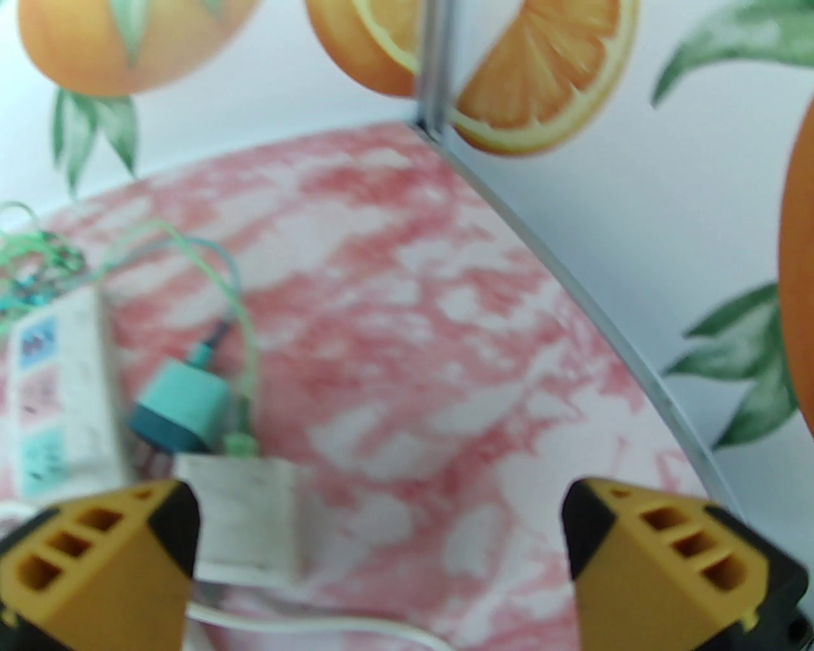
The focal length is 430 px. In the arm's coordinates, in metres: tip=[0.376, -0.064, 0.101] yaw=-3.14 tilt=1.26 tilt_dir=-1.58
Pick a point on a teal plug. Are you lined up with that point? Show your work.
Teal plug: pixel (177, 407)
Where the gripper would land if lowered straight down: (378, 575)
Error right in the image ≈ -0.097 m
Error up in the image ≈ 0.065 m
Image right, in the arm's axes = (cos(yaw), sin(yaw)) = (cos(-3.14), sin(-3.14)) = (-1.000, -0.002)
Image up, in the arm's axes = (-sin(yaw), cos(yaw)) = (0.002, -1.000)
Move = error right * image right + error up * image up = -0.097 * (-1.000, -0.002) + 0.065 * (0.002, -1.000) = (0.097, -0.065) m
Target = tip + move = (0.376, -0.064) + (0.097, -0.065) = (0.473, -0.129) m
Length of the move = sqrt(0.097^2 + (-0.065)^2) = 0.117 m
Lined up (within 0.02 m)? 0.117 >= 0.02, so no
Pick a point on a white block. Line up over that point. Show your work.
White block: pixel (248, 508)
Where the gripper would land if lowered straight down: (378, 575)
Error right in the image ≈ -0.053 m
Error up in the image ≈ 0.021 m
Image right, in the arm's axes = (cos(yaw), sin(yaw)) = (cos(-3.14), sin(-3.14)) = (-1.000, -0.002)
Image up, in the arm's axes = (-sin(yaw), cos(yaw)) = (0.002, -1.000)
Move = error right * image right + error up * image up = -0.053 * (-1.000, -0.002) + 0.021 * (0.002, -1.000) = (0.053, -0.021) m
Target = tip + move = (0.376, -0.064) + (0.053, -0.021) = (0.429, -0.085) m
Length of the move = sqrt(0.053^2 + (-0.021)^2) = 0.057 m
Lined up before the move (within 0.02 m)? 0.057 >= 0.02, so no
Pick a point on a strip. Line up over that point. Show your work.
Strip: pixel (63, 395)
Where the gripper would land if lowered straight down: (378, 575)
Error right in the image ≈ -0.170 m
Error up in the image ≈ 0.060 m
Image right, in the arm's axes = (cos(yaw), sin(yaw)) = (cos(-3.14), sin(-3.14)) = (-1.000, -0.002)
Image up, in the arm's axes = (-sin(yaw), cos(yaw)) = (0.002, -1.000)
Move = error right * image right + error up * image up = -0.170 * (-1.000, -0.002) + 0.060 * (0.002, -1.000) = (0.170, -0.060) m
Target = tip + move = (0.376, -0.064) + (0.170, -0.060) = (0.546, -0.124) m
Length of the move = sqrt(0.170^2 + (-0.060)^2) = 0.180 m
Lined up before the move (within 0.02 m)? 0.180 >= 0.02, so no
